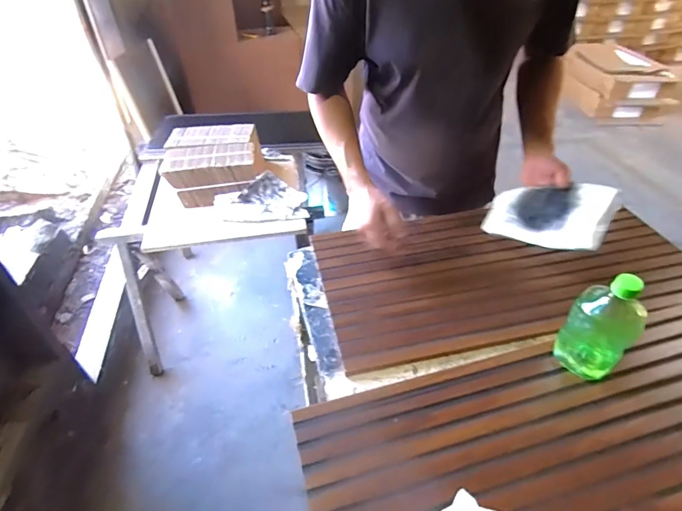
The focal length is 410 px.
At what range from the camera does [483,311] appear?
78.3 centimetres

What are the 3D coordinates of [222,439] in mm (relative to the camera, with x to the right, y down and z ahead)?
(-437, 680, 1498)

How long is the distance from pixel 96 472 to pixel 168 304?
79.2 centimetres

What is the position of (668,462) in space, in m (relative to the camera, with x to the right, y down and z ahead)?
(0.444, 0.281, 0.556)

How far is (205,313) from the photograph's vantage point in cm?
189.4

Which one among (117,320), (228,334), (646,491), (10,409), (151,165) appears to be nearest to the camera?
(646,491)

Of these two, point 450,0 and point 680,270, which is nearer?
point 450,0

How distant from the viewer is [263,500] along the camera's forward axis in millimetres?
1263

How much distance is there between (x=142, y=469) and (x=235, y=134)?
1.217m

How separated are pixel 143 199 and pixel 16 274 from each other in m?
0.691

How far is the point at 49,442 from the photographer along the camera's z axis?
110.2 centimetres

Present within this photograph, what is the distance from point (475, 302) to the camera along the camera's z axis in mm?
799

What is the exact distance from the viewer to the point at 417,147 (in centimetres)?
92.2

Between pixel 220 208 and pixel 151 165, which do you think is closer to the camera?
pixel 220 208

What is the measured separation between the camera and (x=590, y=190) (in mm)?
757

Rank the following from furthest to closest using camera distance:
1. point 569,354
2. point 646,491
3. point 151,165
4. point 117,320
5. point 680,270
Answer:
1. point 151,165
2. point 117,320
3. point 680,270
4. point 569,354
5. point 646,491

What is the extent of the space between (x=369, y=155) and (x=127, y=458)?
1.222 m

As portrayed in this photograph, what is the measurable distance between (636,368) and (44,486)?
1403 mm

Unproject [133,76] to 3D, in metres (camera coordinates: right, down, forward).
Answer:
(-1.232, -1.060, 2.395)

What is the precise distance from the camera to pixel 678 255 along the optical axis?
0.837 metres

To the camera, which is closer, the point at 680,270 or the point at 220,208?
the point at 680,270

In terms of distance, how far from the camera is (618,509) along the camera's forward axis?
1.684ft

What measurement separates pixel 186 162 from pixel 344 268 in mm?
866
